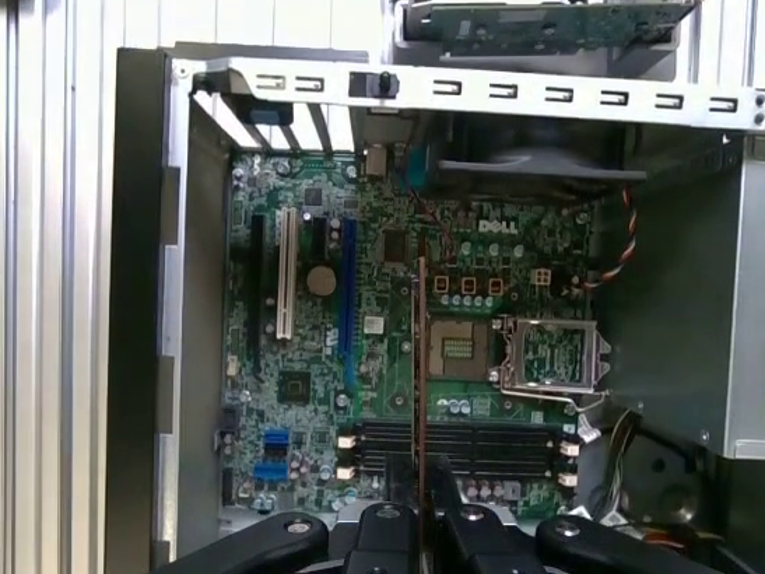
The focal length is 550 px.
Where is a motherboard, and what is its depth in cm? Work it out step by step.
Position in the image: (329, 234)
Endpoints: (225, 328), (586, 346)
Span in the image = √((586 - 225)² + (346 - 328)²) = 361 px
Physical span ≈ 24.3 cm
Distance = focal length · physical span / span in the image = 550 · 24.3 / 361 = 37.0 cm
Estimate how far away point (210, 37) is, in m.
0.38
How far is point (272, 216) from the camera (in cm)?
37.0
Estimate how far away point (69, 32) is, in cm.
37.6
